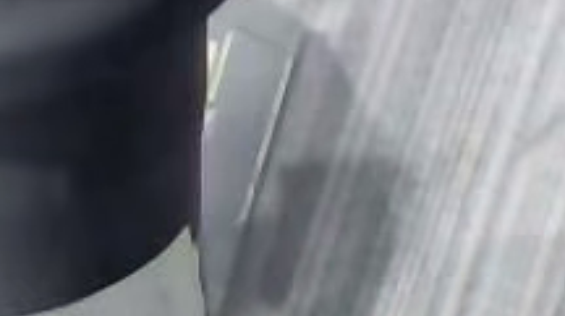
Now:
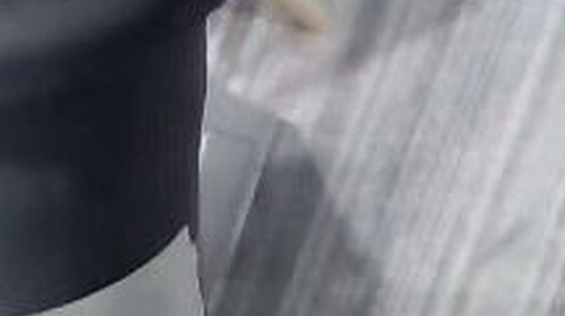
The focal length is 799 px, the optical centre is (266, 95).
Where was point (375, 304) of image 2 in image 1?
[411, 205]
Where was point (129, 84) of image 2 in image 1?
on the gripper
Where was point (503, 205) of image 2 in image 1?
[541, 93]
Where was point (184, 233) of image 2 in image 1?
on the gripper
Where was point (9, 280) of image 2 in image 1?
on the gripper
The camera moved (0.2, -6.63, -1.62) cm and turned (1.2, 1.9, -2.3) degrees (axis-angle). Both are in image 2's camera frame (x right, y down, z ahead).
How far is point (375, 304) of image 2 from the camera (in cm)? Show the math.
In image 1: (411, 205)
Lens distortion: small
With the camera's turn undone = (411, 205) rotated by (-1.2, -1.9, 2.3) degrees = (379, 227)
Parallax in y = 227 - 304 = -77 px
Pixels from centre = 227 - 95 = 132 px
Depth = (focal length * move down - pixels from centre * move ahead) / parallax = (799 * (-6.63) - 132 * (-1.62)) / (-77) = (-5297.37 - (-213.84)) / (-77) = -5083.53 / (-77) = 66.0 cm
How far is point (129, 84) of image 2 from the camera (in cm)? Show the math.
In image 1: it moves with the camera, so can't triangulate
Depth by eye: about 5.3 cm
